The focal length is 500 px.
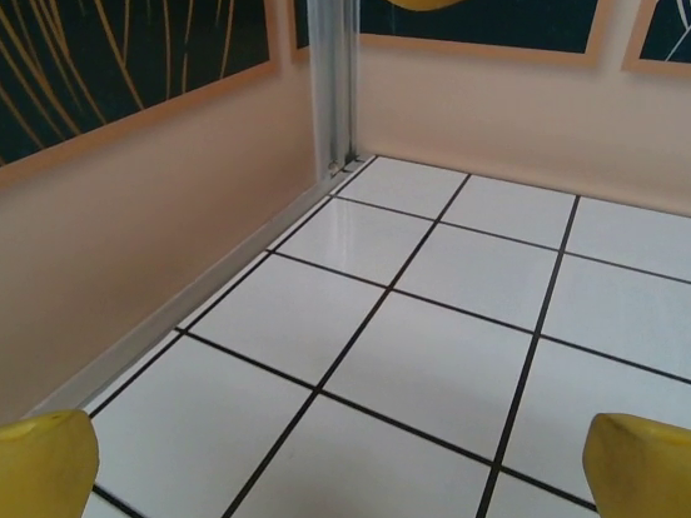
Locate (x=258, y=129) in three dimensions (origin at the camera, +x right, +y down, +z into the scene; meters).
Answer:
(-0.081, -0.120, 0.456)

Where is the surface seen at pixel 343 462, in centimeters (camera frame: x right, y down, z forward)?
(-0.1, 9.9, 24.1)

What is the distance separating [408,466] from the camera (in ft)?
0.79

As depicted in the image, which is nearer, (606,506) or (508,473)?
(606,506)

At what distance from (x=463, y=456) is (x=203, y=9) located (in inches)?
13.85

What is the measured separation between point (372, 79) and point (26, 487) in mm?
519

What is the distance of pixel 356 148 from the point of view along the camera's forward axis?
1.907 ft

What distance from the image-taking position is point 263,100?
45.6 centimetres

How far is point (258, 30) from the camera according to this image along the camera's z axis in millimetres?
427

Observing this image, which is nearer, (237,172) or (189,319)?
(189,319)

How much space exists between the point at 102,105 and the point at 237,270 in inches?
6.34

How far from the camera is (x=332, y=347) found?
0.30 m

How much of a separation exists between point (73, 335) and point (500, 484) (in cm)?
27.0

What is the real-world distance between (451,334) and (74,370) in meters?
0.25

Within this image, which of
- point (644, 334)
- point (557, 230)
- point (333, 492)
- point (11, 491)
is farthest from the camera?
point (557, 230)

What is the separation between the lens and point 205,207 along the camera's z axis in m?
0.41

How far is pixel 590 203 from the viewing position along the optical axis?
0.44m

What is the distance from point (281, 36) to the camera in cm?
45.6

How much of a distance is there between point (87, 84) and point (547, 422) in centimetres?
33.1

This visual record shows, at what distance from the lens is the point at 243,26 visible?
0.41 meters

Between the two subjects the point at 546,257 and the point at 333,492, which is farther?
the point at 546,257

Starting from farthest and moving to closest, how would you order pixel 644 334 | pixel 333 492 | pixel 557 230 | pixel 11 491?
pixel 557 230, pixel 644 334, pixel 333 492, pixel 11 491

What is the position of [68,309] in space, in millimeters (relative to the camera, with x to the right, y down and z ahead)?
(-178, 33, 312)
